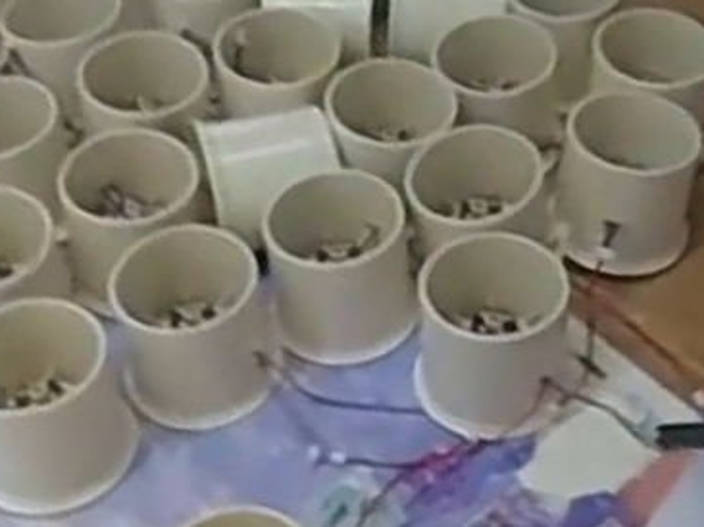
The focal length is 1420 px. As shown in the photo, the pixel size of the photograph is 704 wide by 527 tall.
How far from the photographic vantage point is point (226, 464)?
0.508 m

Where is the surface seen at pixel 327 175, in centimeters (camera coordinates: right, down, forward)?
(-0.9, -3.3, 53.8)

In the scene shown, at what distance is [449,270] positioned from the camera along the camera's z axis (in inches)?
19.95

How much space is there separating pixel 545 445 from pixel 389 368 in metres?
0.067

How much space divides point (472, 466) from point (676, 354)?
0.286 feet

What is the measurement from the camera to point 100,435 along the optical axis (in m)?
0.519

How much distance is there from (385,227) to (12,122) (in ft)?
0.532

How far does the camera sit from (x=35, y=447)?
19.85 inches

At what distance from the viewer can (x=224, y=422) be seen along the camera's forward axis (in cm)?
51.8

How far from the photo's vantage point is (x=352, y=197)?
1.742ft

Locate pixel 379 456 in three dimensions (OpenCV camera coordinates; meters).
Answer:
(0.010, 0.067, 0.501)

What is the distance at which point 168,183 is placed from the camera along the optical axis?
0.554m

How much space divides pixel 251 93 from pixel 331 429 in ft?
0.484

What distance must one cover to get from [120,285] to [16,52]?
13.4 cm

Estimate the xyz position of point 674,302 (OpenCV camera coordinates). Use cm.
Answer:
(12.2, 1.5, 53.5)

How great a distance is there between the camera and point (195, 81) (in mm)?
597

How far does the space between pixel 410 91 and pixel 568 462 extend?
0.547ft

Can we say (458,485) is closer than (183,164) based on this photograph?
Yes

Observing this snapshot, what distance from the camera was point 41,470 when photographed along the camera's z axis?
1.641 feet
